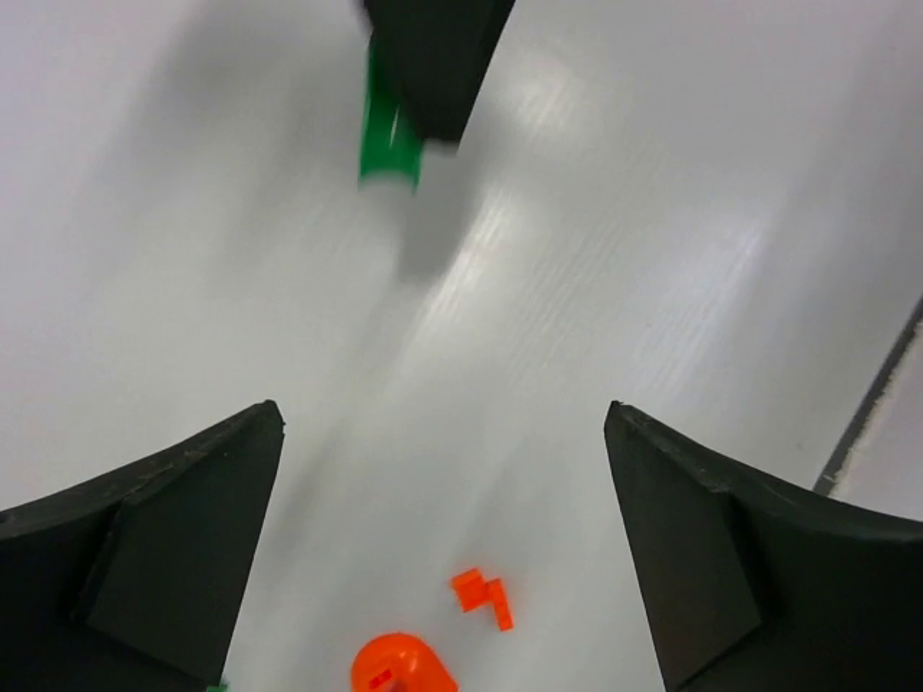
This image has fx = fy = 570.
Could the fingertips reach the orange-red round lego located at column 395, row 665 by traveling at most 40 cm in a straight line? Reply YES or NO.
YES.
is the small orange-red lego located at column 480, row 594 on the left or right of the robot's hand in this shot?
right
